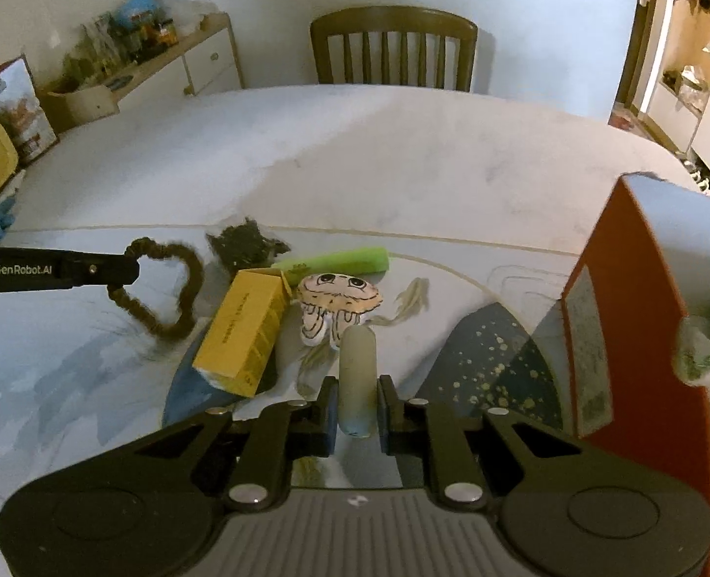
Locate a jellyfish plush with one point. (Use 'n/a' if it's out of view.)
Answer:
[336, 302]
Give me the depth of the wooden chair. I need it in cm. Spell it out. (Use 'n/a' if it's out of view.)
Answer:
Seventy-eight centimetres
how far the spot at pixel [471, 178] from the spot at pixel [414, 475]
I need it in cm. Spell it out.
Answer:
Twenty-five centimetres
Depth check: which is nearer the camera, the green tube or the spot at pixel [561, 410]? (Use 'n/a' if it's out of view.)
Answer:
The spot at pixel [561, 410]
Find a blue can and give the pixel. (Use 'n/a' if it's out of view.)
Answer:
n/a
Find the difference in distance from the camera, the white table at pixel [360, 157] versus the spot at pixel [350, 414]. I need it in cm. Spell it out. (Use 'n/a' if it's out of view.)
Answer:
Twenty-three centimetres
